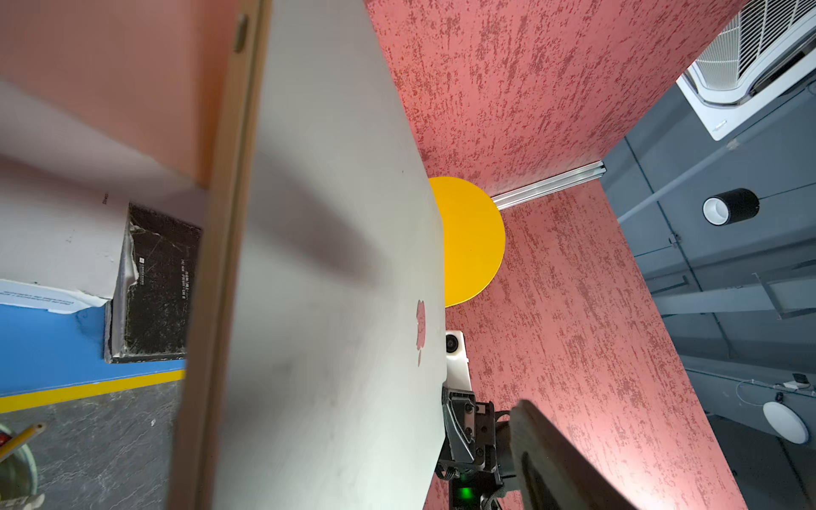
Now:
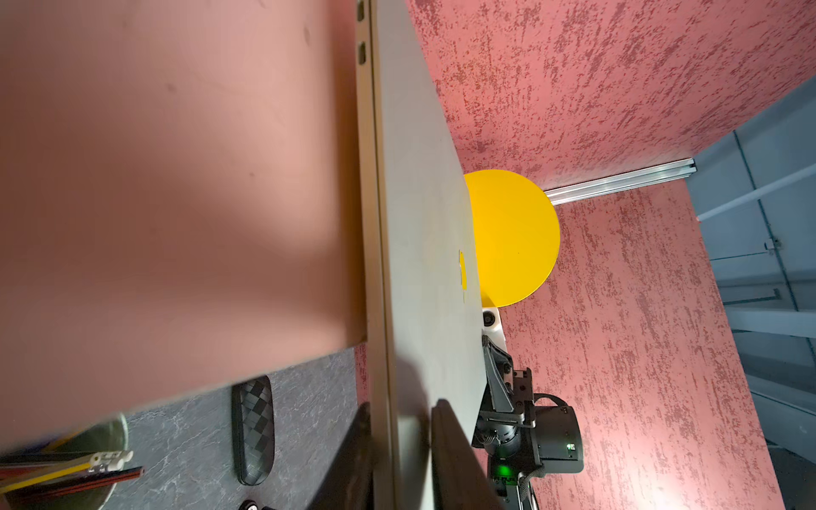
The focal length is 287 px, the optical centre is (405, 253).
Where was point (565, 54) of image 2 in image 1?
[486, 62]
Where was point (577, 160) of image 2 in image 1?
[510, 165]
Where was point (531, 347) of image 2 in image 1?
[493, 346]
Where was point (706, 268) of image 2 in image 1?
[627, 252]
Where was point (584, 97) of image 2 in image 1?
[507, 102]
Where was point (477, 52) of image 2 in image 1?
[410, 59]
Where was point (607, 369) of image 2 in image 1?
[562, 356]
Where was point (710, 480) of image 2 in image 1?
[662, 442]
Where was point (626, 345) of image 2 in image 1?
[575, 330]
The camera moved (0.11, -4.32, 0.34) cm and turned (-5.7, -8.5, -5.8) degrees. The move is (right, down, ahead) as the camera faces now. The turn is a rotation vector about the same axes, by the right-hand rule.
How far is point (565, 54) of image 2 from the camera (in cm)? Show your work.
Same point in image 1: (486, 62)
Lens distortion: small, but non-square pixels can throw off triangulation
Depth by eye ≈ 32.7 cm
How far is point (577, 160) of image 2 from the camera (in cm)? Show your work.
Same point in image 1: (510, 165)
Lens distortion: small
With the camera's turn undone = (510, 165) rotated by (5.7, 8.5, 5.8) degrees = (578, 140)
Parallax in y = 140 − 160 = -20 px
Pixels from centre = 140 − 253 = -113 px
Depth = (focal length × move down − pixels from centre × move ahead) / parallax = (287 × (-4.32) − (-113) × 0.34) / (-20) = (-1239.84 − (-38.42)) / (-20) = -1201.42 / (-20) = 60.1 cm
